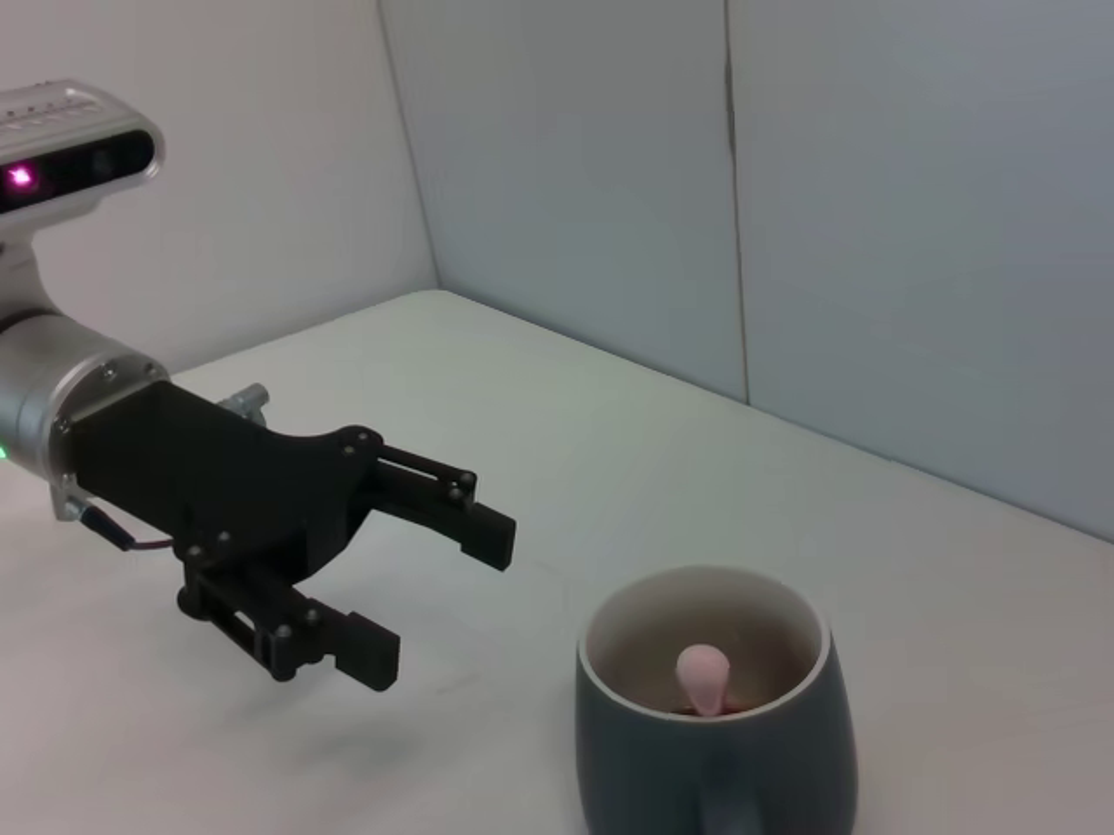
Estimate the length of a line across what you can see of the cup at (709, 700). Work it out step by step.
Actual size: about 8.6 cm
Edge pixels: (575, 700), (846, 700)
Size in the image = 846 - 575 = 271 px
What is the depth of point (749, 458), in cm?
59.6
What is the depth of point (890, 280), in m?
0.53
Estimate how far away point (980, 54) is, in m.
0.44
